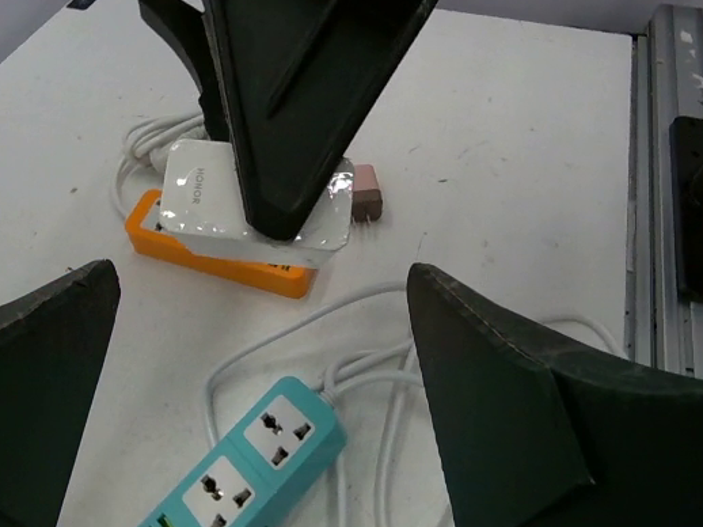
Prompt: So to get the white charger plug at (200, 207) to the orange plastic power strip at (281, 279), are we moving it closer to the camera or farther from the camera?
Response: farther

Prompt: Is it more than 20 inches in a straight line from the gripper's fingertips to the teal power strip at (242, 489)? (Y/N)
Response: N

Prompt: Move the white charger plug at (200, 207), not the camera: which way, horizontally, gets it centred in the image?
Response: right

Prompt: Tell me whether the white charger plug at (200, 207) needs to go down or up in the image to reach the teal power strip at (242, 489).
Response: down

